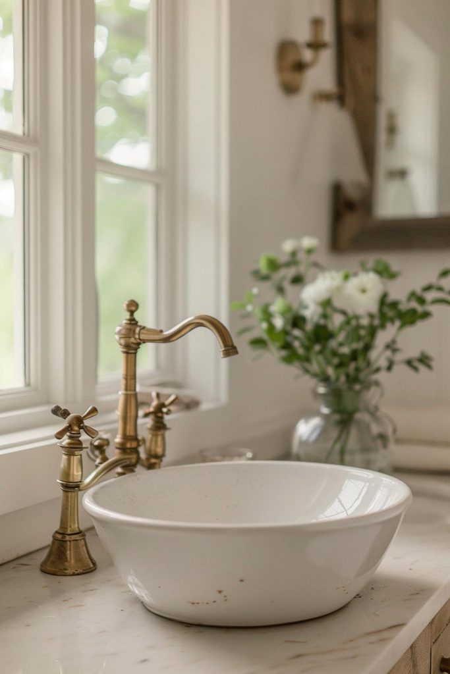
- Work out how much farther pixel x=338, y=255 lies from the camera than the white ceramic vessel sink at x=248, y=536 does.
- 137 cm
- Work out how much farther pixel x=184, y=49 lies from the camera than pixel x=21, y=45 does.
- 38 cm
- Work out how much farther the glass vase at x=346, y=428 lies from the camera than the brass faucet at x=125, y=440 does.
- 38 cm
